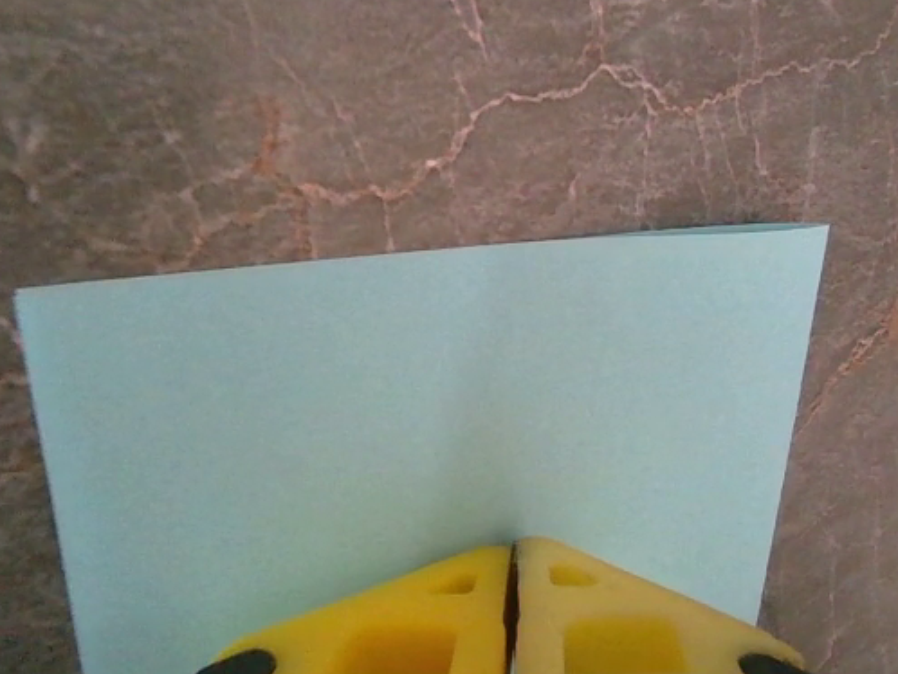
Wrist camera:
**what correction lines the end effector up with the paper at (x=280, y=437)? horizontal and vertical
No need to be exact.**
2 cm left and 3 cm up

**How far does the camera sit from the paper? No need to be exact.**
7 cm

